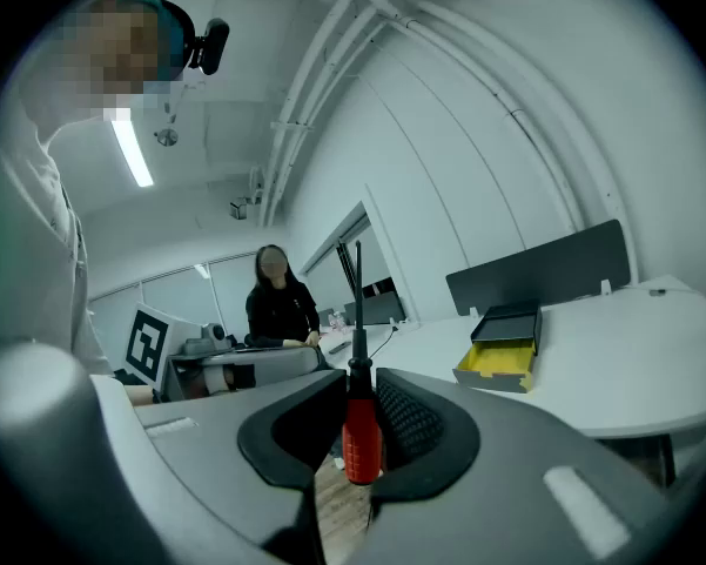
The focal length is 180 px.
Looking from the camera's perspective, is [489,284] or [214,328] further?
[489,284]

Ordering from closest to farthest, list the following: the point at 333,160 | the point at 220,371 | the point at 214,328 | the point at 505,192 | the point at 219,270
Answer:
1. the point at 220,371
2. the point at 214,328
3. the point at 505,192
4. the point at 333,160
5. the point at 219,270

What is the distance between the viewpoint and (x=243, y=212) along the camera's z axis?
2.830m

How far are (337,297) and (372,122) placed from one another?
202.1cm

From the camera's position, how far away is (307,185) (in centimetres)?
214.9

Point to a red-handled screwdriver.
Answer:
[361,439]

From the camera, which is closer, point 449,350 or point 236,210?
point 449,350

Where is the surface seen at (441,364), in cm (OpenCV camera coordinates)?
(30.6, 28.9, 54.5)

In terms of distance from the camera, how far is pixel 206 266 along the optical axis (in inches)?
97.05

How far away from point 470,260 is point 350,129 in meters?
1.457

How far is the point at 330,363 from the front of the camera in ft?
3.208

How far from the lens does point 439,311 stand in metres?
1.077

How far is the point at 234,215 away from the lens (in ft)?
9.213

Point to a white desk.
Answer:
(641, 374)

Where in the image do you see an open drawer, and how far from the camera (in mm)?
(501, 360), 403 mm

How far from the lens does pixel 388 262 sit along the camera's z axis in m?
1.320

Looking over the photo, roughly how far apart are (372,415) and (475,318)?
2.980ft

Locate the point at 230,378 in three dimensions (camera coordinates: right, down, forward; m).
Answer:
(-0.105, 0.082, 0.125)

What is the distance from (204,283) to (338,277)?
7.249 ft

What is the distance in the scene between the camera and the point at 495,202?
662mm
